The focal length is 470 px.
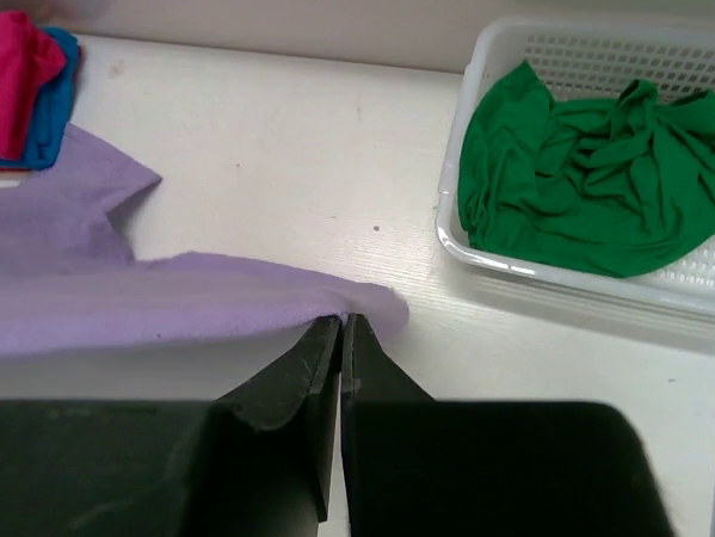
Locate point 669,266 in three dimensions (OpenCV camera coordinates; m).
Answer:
(0.337, -0.002, 0.496)

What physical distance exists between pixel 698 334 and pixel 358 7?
1.675ft

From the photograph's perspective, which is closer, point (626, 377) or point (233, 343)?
point (626, 377)

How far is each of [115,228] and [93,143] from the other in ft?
0.454

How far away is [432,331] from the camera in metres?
0.531

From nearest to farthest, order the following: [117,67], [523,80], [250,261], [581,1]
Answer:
[581,1] < [523,80] < [250,261] < [117,67]

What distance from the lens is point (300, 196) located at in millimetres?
599

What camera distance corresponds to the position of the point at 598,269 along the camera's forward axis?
1.621 feet

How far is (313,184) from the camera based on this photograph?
0.599m

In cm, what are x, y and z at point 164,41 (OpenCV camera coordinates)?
(-28.5, -33.5, 68.7)

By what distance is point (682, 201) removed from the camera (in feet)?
1.553

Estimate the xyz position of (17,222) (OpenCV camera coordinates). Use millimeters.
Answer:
(-456, -62, 625)

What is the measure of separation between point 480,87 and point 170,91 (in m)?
0.443

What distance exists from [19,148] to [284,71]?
1.258 ft

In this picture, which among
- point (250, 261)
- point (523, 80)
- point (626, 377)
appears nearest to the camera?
point (626, 377)

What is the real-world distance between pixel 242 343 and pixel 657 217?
0.489 meters

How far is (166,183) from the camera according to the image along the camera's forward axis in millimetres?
641

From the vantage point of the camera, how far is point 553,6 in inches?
18.15

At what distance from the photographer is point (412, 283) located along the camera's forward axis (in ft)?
1.797

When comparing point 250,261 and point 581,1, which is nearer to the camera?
point 581,1

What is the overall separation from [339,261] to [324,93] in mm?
233

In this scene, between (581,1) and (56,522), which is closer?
(56,522)

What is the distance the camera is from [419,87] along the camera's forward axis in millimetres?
601
